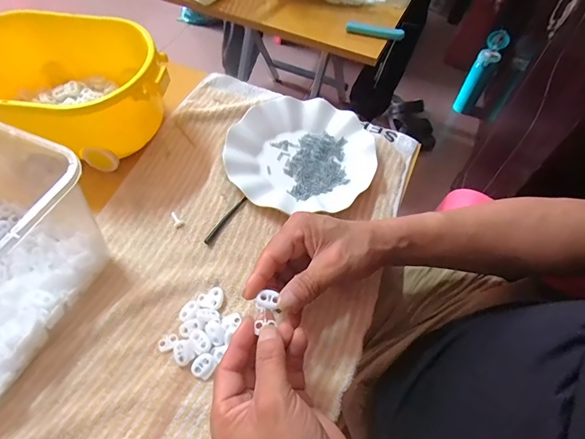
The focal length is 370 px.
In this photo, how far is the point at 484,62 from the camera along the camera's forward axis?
1153 millimetres

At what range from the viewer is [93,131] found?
403 mm

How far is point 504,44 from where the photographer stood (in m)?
1.13

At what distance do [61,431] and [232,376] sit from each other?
159mm

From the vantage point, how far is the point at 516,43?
1.10 metres

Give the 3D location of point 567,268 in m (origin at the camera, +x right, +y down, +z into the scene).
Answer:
(0.275, 0.049, 0.365)

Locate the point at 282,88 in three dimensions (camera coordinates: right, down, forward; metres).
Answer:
(-0.036, -0.472, 1.326)

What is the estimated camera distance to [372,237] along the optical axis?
321mm

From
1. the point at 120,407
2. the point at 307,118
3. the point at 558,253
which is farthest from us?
the point at 307,118

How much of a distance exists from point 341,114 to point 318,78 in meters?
0.55

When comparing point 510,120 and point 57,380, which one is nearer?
point 57,380

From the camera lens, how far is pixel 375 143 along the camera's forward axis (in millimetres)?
465

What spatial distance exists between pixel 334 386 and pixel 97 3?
184.3 cm

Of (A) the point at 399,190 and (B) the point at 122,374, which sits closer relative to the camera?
(B) the point at 122,374

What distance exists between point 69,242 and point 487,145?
1.26 meters

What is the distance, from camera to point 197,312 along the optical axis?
0.35 meters

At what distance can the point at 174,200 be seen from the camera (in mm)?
433

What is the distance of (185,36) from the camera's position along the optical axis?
5.384 feet

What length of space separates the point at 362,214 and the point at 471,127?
1.02 meters

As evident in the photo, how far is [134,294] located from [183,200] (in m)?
0.12

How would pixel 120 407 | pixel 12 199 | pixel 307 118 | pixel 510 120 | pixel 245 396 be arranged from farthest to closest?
pixel 510 120, pixel 307 118, pixel 12 199, pixel 120 407, pixel 245 396

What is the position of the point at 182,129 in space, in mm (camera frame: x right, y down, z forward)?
(-146, -120, 490)

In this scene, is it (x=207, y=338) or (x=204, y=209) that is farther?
(x=204, y=209)
